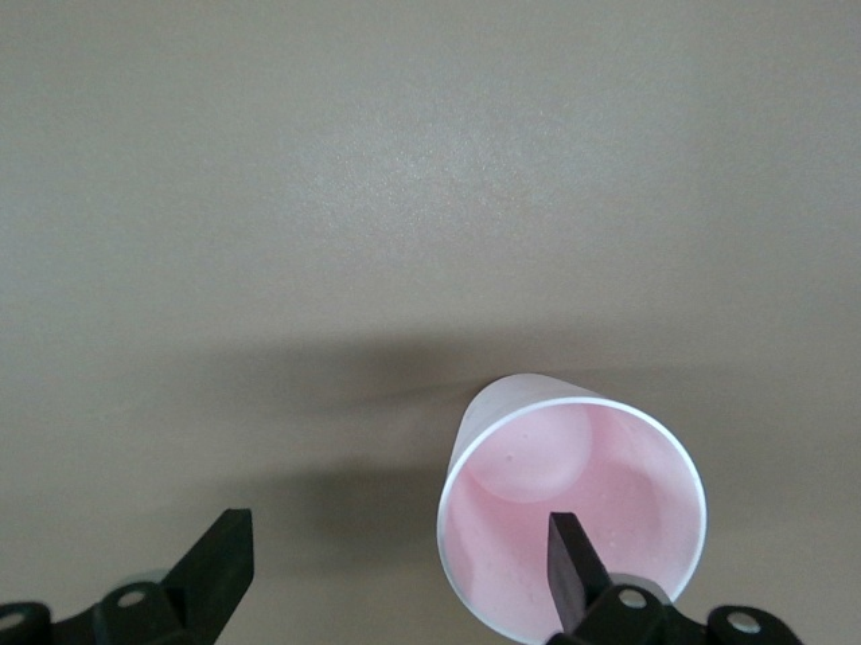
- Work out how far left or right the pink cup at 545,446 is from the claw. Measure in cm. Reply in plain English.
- To be in line with the pink cup at 545,446, the fingertips should slide 5.8 cm right.
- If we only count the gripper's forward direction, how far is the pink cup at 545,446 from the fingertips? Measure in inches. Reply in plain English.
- Measured along the approach axis, the fingertips are short of the pink cup at 545,446 by 2.3 in.
